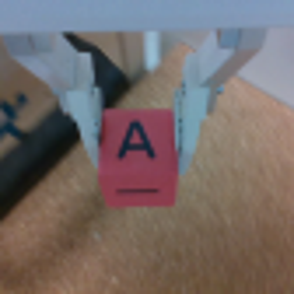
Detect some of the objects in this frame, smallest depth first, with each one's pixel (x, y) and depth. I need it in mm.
black strip: [54, 138]; 379 mm
black strip: [110, 78]; 387 mm

